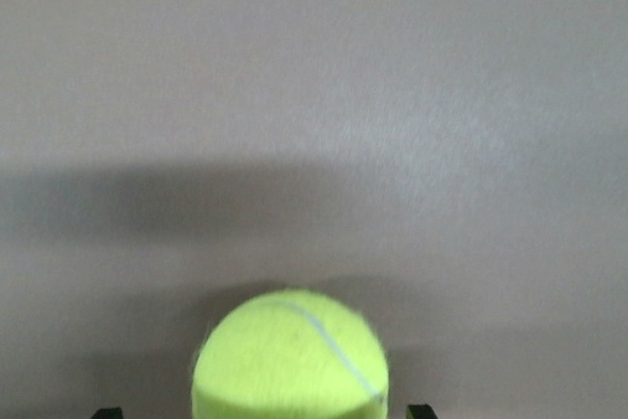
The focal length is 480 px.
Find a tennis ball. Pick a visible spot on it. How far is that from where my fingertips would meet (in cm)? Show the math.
Where the fingertips would meet: pixel (266, 418), depth ~ 16.4 cm
Tennis ball: pixel (290, 389), depth ~ 14.8 cm
Forward = object depth - fingertip depth = 14.8 - 16.4 = -1.6 cm
Right of the fingertips ~ 0.8 cm
Down from the fingertips ~ -1.5 cm
Straight-line distance = sqrt(forward**2 + right**2 + down**2) = sqrt((-1.6)**2 + 0.8**2 + (-1.5)**2) = 2.3 cm
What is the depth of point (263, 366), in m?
0.15
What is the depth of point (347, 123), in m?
0.19
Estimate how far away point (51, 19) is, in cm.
18.4
